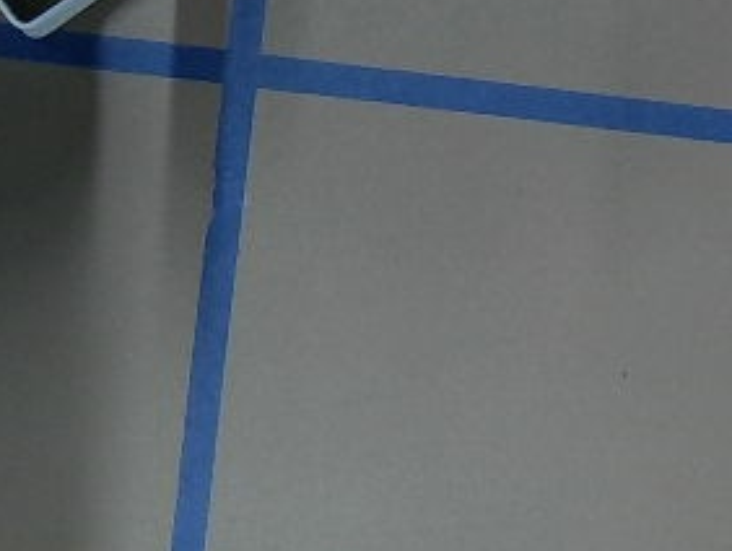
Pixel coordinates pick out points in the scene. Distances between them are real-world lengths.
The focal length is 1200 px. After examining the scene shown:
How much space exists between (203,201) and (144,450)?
7.7 cm

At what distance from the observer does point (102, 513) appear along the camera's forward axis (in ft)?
1.184

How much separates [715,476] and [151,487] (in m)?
0.173

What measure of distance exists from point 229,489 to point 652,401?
0.133 metres

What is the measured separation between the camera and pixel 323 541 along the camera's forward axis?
365mm

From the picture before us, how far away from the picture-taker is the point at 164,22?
1.183 feet

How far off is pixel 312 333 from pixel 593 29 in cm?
12.5

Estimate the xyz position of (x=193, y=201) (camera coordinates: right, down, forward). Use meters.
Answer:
(-0.052, -0.022, 0.362)

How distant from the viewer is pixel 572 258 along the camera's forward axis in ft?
1.207

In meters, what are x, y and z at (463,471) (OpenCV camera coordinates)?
(0.030, 0.060, 0.367)

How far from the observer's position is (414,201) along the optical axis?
36.5 cm

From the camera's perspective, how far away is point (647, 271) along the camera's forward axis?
369mm

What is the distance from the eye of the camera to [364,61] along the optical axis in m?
0.364

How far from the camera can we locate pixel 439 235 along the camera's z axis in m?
0.366

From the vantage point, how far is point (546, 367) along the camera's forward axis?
36.8cm

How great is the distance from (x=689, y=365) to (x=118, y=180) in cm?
18.3

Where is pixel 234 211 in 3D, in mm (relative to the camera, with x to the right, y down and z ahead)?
(-39, -19, 363)

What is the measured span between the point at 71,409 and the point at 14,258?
48mm
